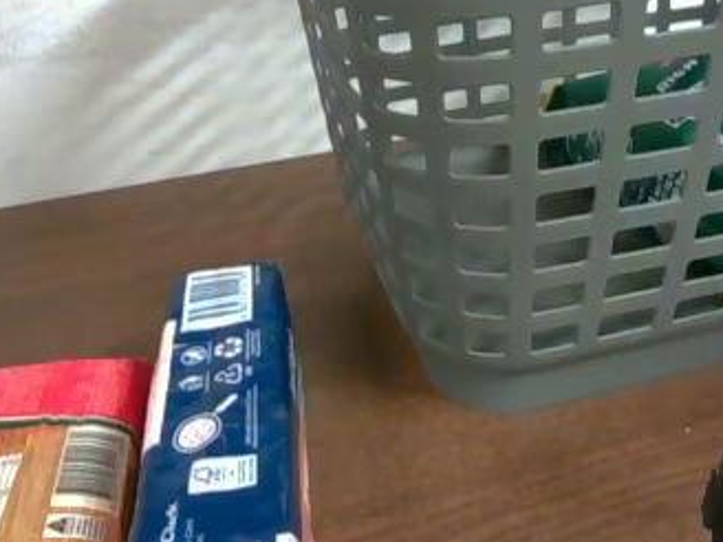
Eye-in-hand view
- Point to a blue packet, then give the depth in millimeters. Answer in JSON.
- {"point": [214, 452], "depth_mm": 243}
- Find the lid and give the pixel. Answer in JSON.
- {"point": null}
